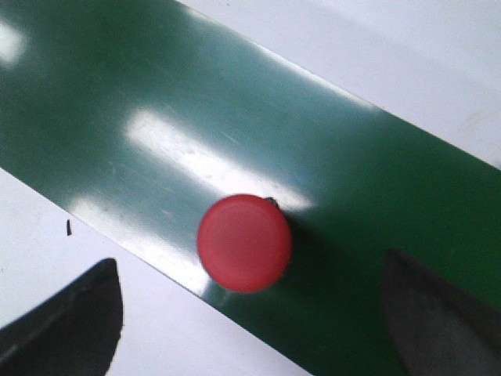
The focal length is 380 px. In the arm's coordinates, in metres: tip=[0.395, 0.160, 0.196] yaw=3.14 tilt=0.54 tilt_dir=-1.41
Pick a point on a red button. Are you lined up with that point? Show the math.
Red button: at (244, 242)
Going straight down, the gripper lands at: (263, 278)
Error right in the picture ≈ -0.007 m
Error up in the picture ≈ 0.014 m
Picture right, in the arm's axes = (cos(yaw), sin(yaw)) = (cos(3.14), sin(3.14)) = (-1.000, 0.002)
Picture up, in the arm's axes = (-sin(yaw), cos(yaw)) = (-0.002, -1.000)
Move = error right × picture right + error up × picture up = -0.007 × (-1.000, 0.002) + 0.014 × (-0.002, -1.000) = (0.007, -0.014) m
Target = tip + move = (0.395, 0.160) + (0.007, -0.014) = (0.402, 0.146) m
Distance to move = √(0.007² + (-0.014)²) = 0.016 m
Lined up (within 0.02 m)? 0.016 < 0.02, so yes
